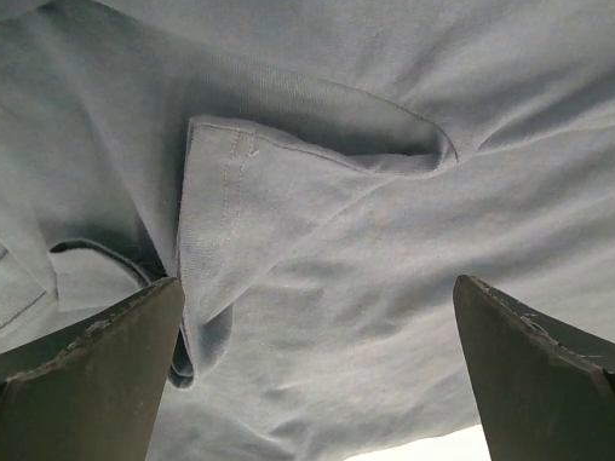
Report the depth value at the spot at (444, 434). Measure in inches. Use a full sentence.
The camera sees the spot at (444, 434) at a depth of 13.1 inches.
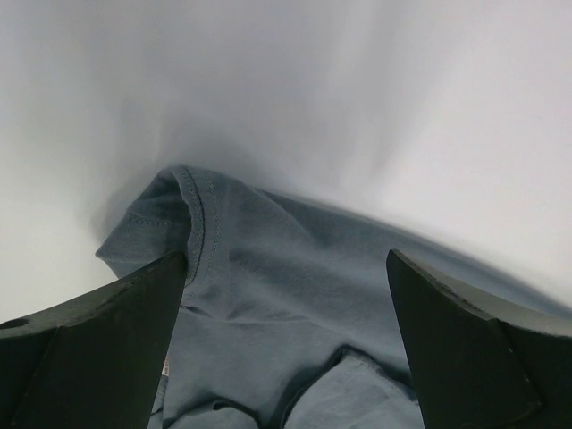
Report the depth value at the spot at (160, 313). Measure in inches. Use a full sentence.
The camera sees the spot at (160, 313) at a depth of 4.7 inches.
